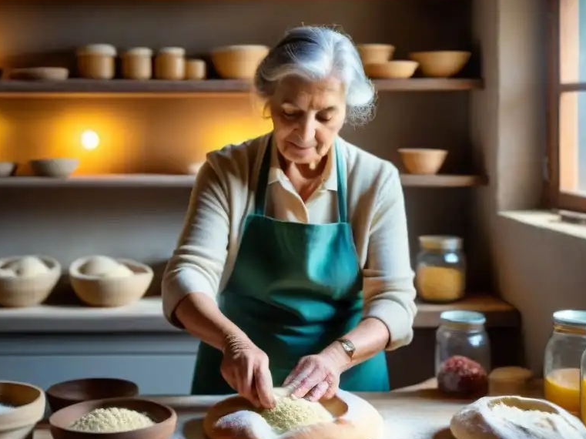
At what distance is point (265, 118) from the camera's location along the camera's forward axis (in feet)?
6.93

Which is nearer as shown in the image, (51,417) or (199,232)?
(51,417)

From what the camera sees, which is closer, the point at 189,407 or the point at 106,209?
the point at 189,407

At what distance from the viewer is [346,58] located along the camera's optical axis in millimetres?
1969

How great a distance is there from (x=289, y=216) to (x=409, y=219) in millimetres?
1665

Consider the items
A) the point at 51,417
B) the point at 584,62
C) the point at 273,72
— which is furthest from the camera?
the point at 584,62

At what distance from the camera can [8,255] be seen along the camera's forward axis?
3703mm

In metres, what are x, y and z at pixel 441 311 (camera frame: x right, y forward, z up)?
(0.53, 3.23, -0.33)

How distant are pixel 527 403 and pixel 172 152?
7.28ft

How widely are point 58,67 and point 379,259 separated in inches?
80.3

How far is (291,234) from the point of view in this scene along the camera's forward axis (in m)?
2.17

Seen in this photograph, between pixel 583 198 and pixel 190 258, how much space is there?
1.51m

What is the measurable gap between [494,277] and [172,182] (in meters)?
1.29

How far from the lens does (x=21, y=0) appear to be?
3.61 metres

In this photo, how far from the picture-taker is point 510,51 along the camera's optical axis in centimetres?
326

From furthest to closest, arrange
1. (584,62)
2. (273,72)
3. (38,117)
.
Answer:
(38,117) → (584,62) → (273,72)

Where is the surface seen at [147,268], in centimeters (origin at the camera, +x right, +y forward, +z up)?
(-57, 350, -19)

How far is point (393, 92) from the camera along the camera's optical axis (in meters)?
3.69

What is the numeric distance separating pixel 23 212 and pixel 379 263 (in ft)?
6.81

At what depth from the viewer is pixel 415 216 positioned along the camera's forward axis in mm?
3767

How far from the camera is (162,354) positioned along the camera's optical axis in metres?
3.28

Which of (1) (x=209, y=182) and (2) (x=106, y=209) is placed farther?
(2) (x=106, y=209)

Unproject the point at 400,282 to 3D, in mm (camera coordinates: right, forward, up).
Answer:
(245, 2062, -144)
